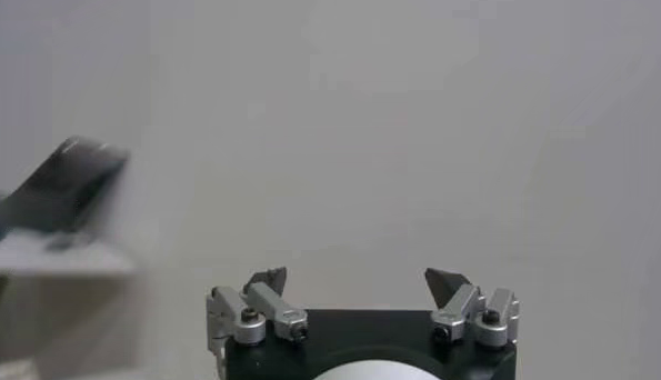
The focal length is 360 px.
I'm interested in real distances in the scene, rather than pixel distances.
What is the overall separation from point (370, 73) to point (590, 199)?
0.40 m

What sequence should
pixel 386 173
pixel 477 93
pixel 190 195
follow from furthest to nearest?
pixel 190 195, pixel 386 173, pixel 477 93

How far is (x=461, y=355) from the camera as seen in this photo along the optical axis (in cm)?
13.9

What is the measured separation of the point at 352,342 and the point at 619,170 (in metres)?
0.47

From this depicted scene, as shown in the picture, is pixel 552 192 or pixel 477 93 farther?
pixel 477 93

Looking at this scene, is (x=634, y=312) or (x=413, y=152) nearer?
(x=634, y=312)

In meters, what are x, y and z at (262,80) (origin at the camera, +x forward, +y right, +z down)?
(0.751, -0.139, -0.225)

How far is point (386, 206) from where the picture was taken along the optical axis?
1.990ft

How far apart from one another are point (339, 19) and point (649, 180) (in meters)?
0.55

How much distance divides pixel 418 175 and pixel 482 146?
4.21 inches

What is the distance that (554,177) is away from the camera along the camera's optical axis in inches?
18.72

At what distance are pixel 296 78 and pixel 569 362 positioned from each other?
63.3cm

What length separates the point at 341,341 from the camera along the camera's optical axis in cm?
14.5

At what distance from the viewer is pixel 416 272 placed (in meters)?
0.56

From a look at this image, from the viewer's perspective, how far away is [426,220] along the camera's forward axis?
56.4 cm

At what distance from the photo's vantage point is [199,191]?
78.0 cm

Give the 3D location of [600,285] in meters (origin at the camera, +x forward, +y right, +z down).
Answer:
(0.430, 0.329, 0.116)

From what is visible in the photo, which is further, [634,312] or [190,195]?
[190,195]

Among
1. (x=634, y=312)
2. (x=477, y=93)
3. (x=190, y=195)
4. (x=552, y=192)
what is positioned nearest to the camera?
(x=634, y=312)

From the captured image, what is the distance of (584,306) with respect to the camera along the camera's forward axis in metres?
0.44

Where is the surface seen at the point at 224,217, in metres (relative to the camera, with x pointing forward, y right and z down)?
(0.754, -0.216, 0.056)

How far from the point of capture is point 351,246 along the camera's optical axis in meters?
0.63

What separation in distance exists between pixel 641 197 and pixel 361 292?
40.5 cm
